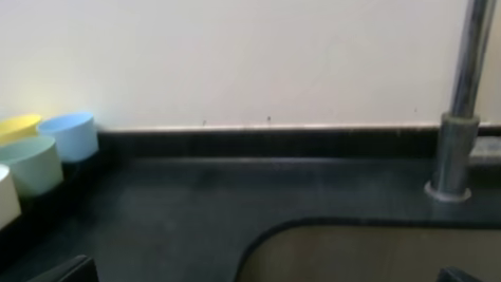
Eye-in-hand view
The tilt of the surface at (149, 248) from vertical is 90°.
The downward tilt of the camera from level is 25°.
